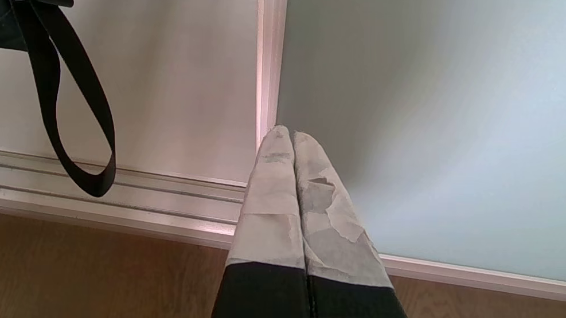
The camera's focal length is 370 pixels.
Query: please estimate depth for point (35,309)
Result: 20.9 inches
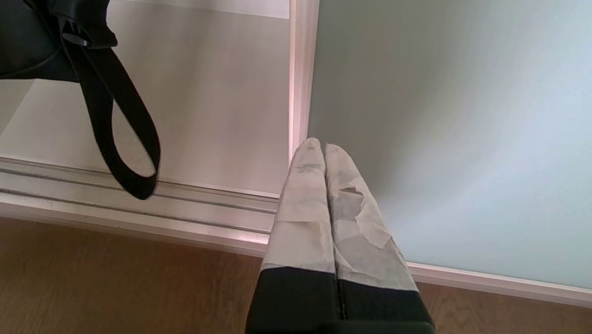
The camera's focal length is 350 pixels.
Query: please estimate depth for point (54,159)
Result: 23.6 inches
